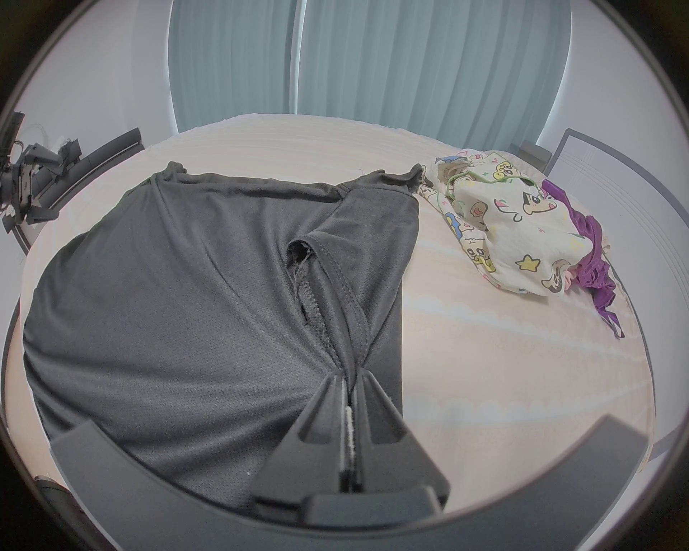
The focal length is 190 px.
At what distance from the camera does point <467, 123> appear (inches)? 35.1 in
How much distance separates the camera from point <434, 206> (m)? 0.244 m
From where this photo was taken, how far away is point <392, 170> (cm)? 32.1 cm
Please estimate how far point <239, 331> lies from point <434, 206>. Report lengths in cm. 27.5 cm
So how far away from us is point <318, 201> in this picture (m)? 0.205 m
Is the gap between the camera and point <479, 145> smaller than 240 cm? yes
